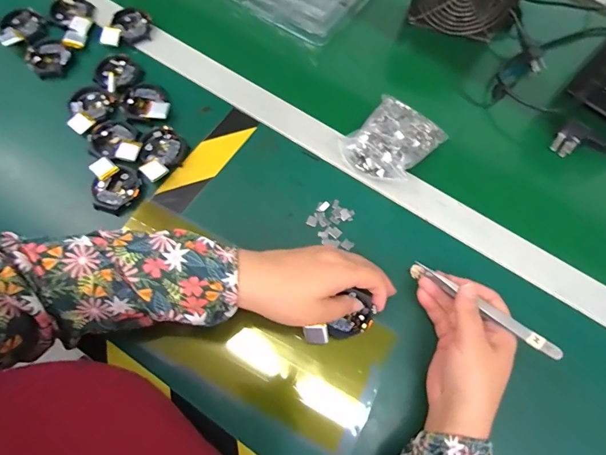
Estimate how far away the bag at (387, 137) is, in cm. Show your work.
Endpoints: (419, 112), (361, 174)
Physical size ≈ 9.5 cm
Apparent size = √((419 − 361)² + (174 − 112)²) = 85 px
Focal length ≈ 390 px
Distance = focal length × physical size ÷ apparent size = 390 × 9.5 ÷ 85 = 43.6 cm
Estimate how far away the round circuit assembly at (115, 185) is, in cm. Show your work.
Endpoints: (110, 160), (110, 213)
Physical size ≈ 5.6 cm
Apparent size = 213 − 160 = 53 px
Distance = focal length × physical size ÷ apparent size = 390 × 5.6 ÷ 53 = 41.2 cm
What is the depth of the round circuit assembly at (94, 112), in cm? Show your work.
Endpoints: (68, 105), (116, 105)
Physical size ≈ 5.5 cm
Apparent size = 116 − 68 = 48 px
Distance = focal length × physical size ÷ apparent size = 390 × 5.5 ÷ 48 = 44.7 cm
